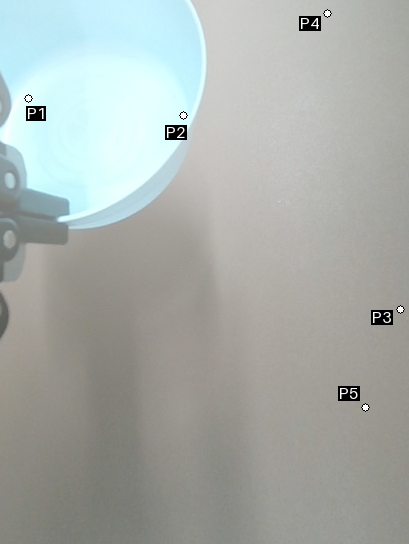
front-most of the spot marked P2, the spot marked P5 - the spot marked P2
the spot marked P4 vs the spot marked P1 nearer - the spot marked P1
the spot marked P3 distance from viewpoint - 27.7 cm
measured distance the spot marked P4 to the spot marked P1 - 22.9 cm
